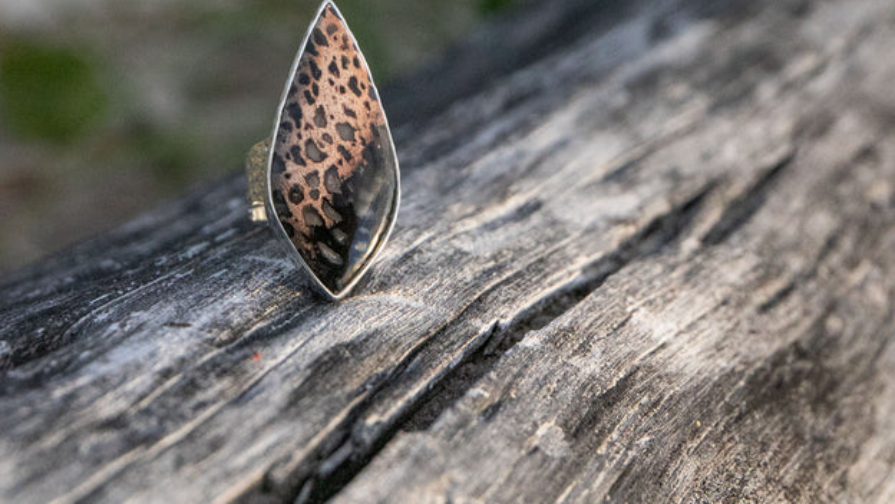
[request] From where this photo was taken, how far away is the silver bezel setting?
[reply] The camera is 165mm from the silver bezel setting.
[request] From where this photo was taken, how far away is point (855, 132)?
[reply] The camera is 220mm from point (855, 132).
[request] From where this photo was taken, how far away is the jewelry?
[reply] The camera is 171mm from the jewelry.
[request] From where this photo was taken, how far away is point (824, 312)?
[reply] The camera is 186mm from point (824, 312).
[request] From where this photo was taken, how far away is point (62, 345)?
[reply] The camera is 155mm from point (62, 345).
